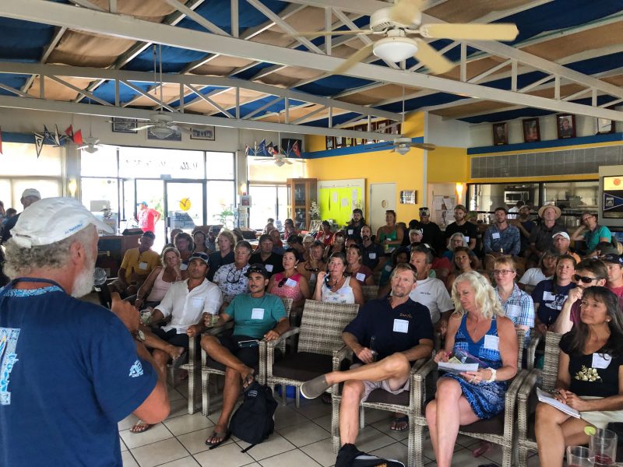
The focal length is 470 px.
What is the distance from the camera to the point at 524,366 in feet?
10.5

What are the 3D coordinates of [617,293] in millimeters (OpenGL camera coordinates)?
(2392, -471, -3643)

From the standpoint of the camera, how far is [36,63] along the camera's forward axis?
260 inches

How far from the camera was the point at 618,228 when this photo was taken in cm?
859

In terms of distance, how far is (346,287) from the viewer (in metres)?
4.09

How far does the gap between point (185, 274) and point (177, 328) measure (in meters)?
0.92

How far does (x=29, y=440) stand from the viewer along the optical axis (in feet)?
3.89

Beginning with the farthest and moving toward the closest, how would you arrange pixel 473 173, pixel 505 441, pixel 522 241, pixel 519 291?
pixel 473 173 > pixel 522 241 > pixel 519 291 > pixel 505 441

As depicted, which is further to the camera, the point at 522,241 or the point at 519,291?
the point at 522,241

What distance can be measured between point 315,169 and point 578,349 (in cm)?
1198

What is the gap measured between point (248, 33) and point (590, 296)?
15.5 ft

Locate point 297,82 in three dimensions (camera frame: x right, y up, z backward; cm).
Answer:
(-26, 273, -845)

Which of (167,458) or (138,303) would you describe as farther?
(138,303)

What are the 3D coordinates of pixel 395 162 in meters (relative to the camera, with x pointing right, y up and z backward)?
(2.11, 1.78, -11.63)

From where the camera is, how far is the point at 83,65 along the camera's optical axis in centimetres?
703

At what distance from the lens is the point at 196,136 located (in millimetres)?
12641

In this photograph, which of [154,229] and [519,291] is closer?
[519,291]

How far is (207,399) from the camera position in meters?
3.70

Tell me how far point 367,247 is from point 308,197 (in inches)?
297

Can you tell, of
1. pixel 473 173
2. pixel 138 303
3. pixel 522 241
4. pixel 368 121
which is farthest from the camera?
pixel 473 173

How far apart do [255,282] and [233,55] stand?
2055mm

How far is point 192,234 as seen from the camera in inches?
259

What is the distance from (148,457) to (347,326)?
1600 millimetres
